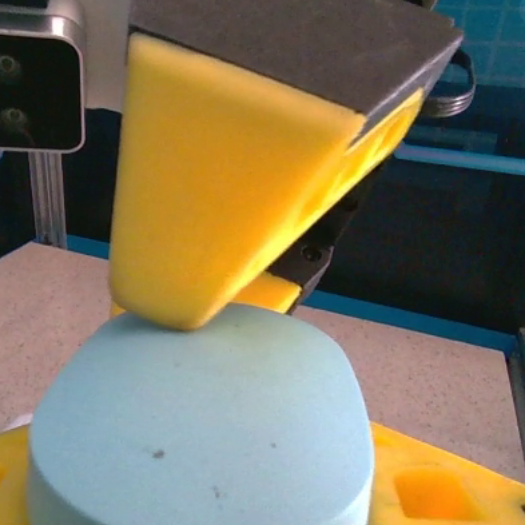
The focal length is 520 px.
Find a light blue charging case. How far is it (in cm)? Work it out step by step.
Location: (203, 452)
Opposite edges: (30, 440), (370, 440)
Apparent size = 370 - 30 = 340 px
Real size ~ 3.7 cm
Distance = focal length * real size / apparent size = 520 * 3.7 / 340 = 5.7 cm
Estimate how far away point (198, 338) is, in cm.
7.5
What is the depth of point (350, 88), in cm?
7.0
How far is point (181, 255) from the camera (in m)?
0.073
